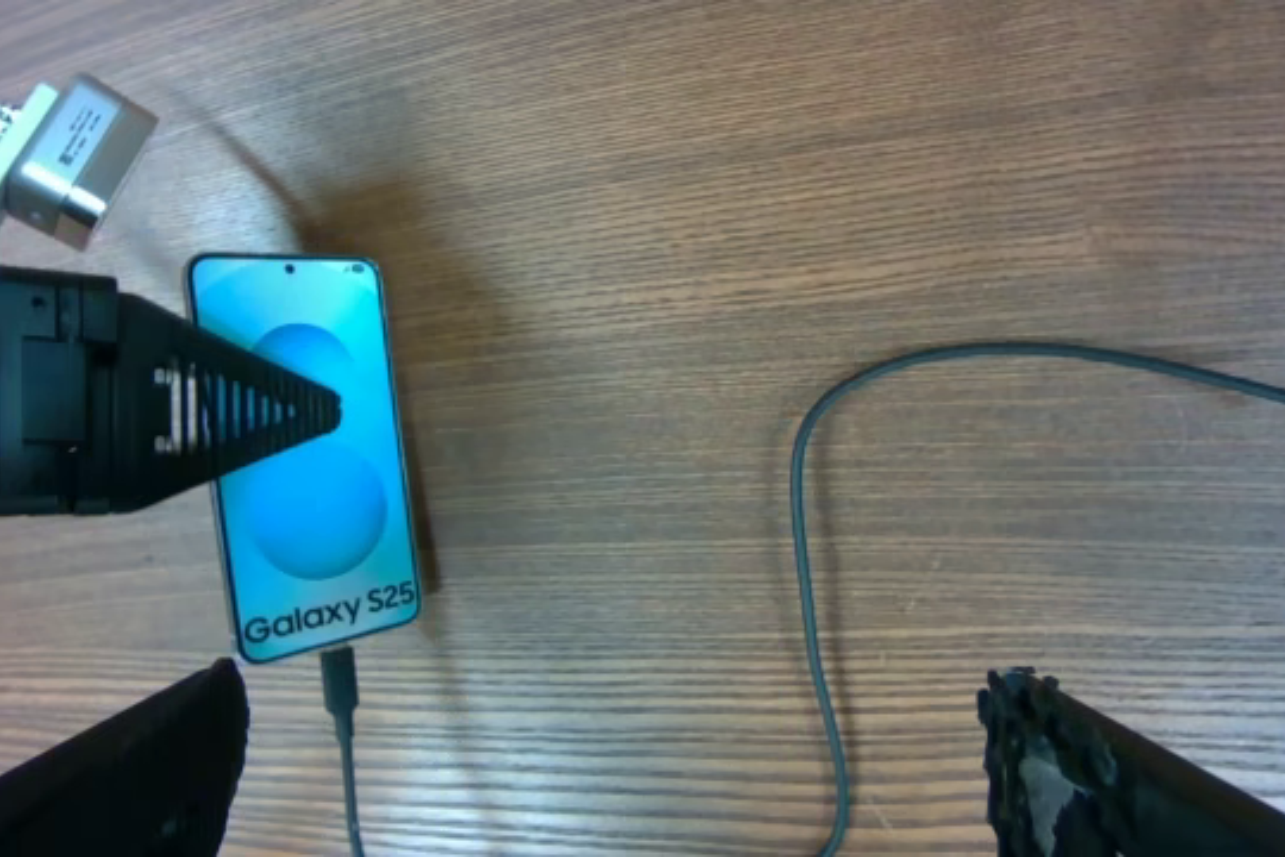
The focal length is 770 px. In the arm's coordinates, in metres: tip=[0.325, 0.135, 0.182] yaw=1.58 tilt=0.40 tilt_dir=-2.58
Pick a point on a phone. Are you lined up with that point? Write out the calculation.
Phone: at (310, 508)
Where the gripper would land: (736, 478)
Error right in the picture ≈ -0.152 m
Error up in the picture ≈ -0.012 m
Picture right, in the arm's axes = (cos(yaw), sin(yaw)) = (cos(1.58), sin(1.58)) = (-0.009, 1.000)
Picture up, in the arm's axes = (-sin(yaw), cos(yaw)) = (-1.000, -0.009)
Move = error right · picture right + error up · picture up = -0.152 · (-0.009, 1.000) + (-0.012) · (-1.000, -0.009) = (0.013, -0.152) m
Target = tip + move = (0.325, 0.135) + (0.013, -0.152) = (0.338, -0.017) m
Length of the move = √(0.013² + (-0.152)²) = 0.153 m
Lined up (within 0.02 m)? 0.153 ≥ 0.02, so no
